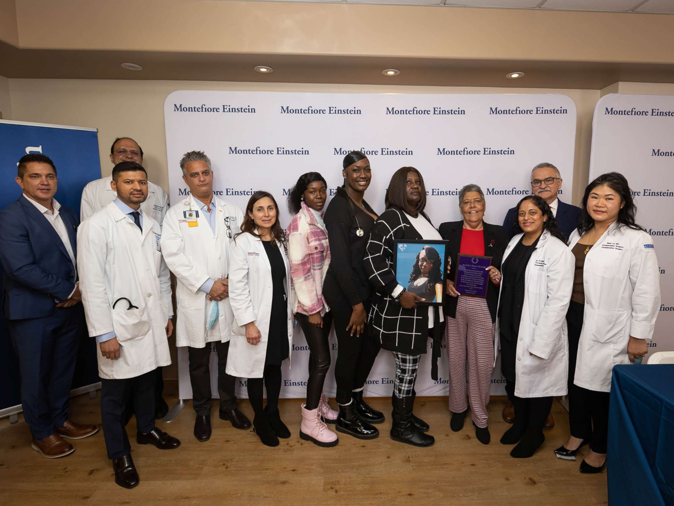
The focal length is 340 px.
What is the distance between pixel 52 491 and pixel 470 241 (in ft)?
10.4

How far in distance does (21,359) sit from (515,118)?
13.9ft

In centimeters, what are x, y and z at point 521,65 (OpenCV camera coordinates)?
(157, -160, 296)

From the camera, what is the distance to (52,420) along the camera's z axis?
2.42 m

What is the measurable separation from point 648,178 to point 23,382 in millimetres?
5334

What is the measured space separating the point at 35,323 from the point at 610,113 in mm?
4901

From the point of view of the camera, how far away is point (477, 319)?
2.45m

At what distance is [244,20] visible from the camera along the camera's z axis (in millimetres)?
2673

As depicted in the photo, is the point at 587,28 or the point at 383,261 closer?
the point at 383,261

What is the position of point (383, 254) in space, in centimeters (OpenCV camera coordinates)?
(30, 1, 226)

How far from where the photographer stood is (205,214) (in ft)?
8.26

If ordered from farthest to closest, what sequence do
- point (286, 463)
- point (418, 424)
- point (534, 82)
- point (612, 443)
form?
point (534, 82) > point (418, 424) > point (286, 463) > point (612, 443)

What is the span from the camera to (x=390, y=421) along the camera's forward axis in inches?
110

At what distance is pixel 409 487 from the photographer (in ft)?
6.99

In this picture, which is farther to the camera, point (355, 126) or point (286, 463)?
point (355, 126)

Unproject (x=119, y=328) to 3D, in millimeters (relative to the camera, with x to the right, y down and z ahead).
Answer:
(-1313, 455, 2030)

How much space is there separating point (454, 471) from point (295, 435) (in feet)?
3.73

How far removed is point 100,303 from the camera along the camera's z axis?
1977 mm

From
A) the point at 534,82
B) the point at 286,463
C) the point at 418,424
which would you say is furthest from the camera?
the point at 534,82

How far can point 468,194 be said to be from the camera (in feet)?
8.01

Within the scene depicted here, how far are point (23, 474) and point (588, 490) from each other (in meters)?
3.61

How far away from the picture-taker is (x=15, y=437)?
257 cm
